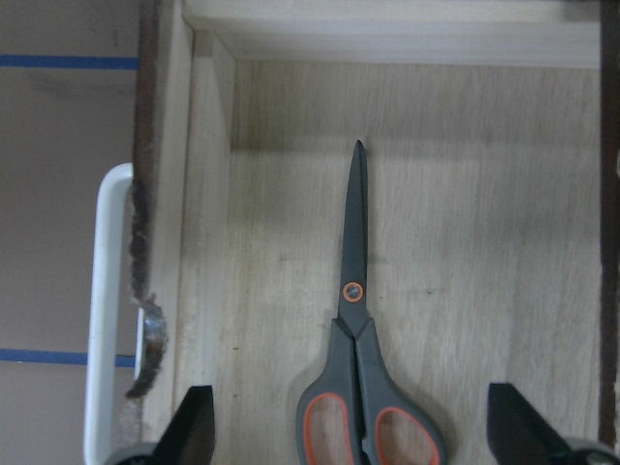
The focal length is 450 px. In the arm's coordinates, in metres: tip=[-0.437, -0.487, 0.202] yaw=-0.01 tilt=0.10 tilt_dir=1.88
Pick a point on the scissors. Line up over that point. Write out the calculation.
Scissors: at (354, 380)
Spot straight below the gripper: (340, 339)
Error right in the picture ≈ 0.007 m
Error up in the picture ≈ -0.022 m
Picture right, in the arm's axes = (cos(yaw), sin(yaw)) = (cos(-0.01), sin(-0.01)) = (1.000, -0.010)
Picture up, in the arm's axes = (-sin(yaw), cos(yaw)) = (0.010, 1.000)
Move = error right × picture right + error up × picture up = 0.007 × (1.000, -0.010) + (-0.022) × (0.010, 1.000) = (0.007, -0.022) m
Target = tip + move = (-0.437, -0.487) + (0.007, -0.022) = (-0.430, -0.509) m
Distance to move = √(0.007² + (-0.022)²) = 0.023 m
Lined up to begin with (within 0.02 m)? 0.023 ≥ 0.02, so no
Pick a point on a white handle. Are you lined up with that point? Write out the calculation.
White handle: at (117, 181)
Spot straight below the gripper: (340, 339)
Error right in the picture ≈ -0.112 m
Error up in the picture ≈ 0.085 m
Picture right, in the arm's axes = (cos(yaw), sin(yaw)) = (cos(-0.01), sin(-0.01)) = (1.000, -0.010)
Picture up, in the arm's axes = (-sin(yaw), cos(yaw)) = (0.010, 1.000)
Move = error right × picture right + error up × picture up = -0.112 × (1.000, -0.010) + 0.085 × (0.010, 1.000) = (-0.111, 0.086) m
Target = tip + move = (-0.437, -0.487) + (-0.111, 0.086) = (-0.548, -0.401) m
Distance to move = √((-0.111)² + 0.086²) = 0.140 m
Lined up (within 0.02 m)? 0.140 ≥ 0.02, so no
